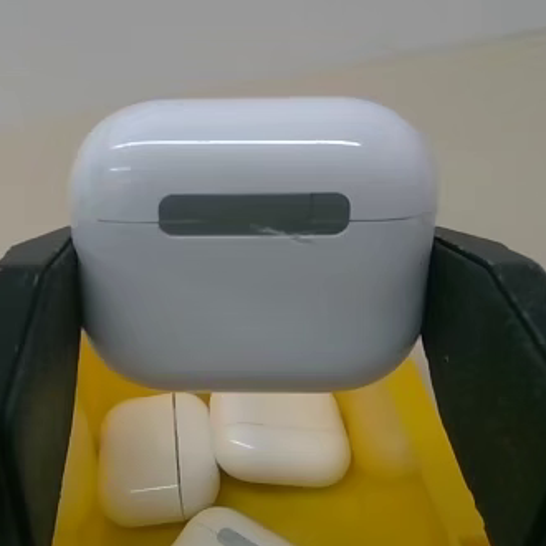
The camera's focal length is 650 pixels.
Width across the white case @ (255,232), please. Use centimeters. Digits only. 4.7
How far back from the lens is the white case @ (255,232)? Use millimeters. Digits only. 83
